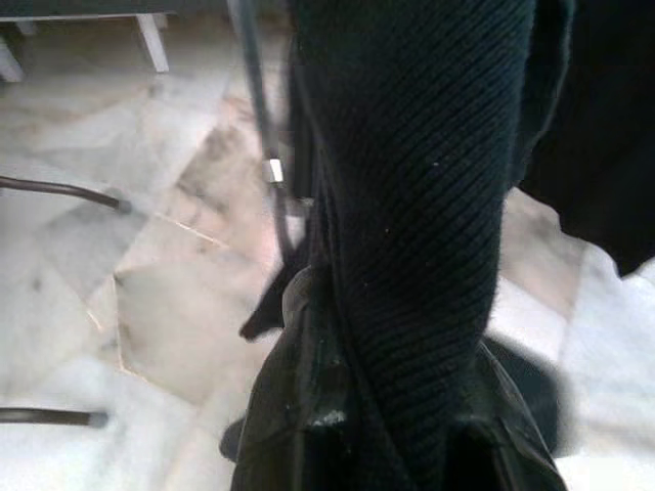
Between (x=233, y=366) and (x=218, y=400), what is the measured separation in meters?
0.063

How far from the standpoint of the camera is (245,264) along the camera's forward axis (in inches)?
34.43

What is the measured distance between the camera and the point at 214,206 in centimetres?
95.0

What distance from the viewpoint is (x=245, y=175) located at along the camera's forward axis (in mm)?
1004

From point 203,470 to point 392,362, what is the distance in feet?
2.432

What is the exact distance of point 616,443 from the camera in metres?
0.728

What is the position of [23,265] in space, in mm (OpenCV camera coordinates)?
(-634, 40, 848)

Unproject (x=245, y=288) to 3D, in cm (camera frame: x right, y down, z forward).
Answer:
(-17.4, 8.8, 84.5)

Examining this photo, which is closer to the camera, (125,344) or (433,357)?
(433,357)

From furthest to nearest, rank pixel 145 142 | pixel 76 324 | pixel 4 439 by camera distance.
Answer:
pixel 145 142, pixel 76 324, pixel 4 439

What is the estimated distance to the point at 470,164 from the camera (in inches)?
2.15

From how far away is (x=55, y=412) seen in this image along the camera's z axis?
64.8cm

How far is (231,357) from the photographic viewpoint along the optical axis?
77.2 cm

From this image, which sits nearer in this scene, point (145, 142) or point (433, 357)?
point (433, 357)

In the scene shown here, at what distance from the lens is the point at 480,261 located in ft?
0.181

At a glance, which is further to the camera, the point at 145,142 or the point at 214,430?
the point at 145,142

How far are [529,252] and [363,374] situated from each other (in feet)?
3.196

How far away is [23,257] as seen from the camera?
2.814 feet

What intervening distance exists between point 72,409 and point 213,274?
335mm

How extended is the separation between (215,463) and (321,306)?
0.730 meters

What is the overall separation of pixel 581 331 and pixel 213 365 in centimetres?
73.0

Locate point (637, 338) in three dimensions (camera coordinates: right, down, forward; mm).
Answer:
(622, 187, 835)

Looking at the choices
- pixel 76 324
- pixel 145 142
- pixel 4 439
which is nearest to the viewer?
pixel 4 439
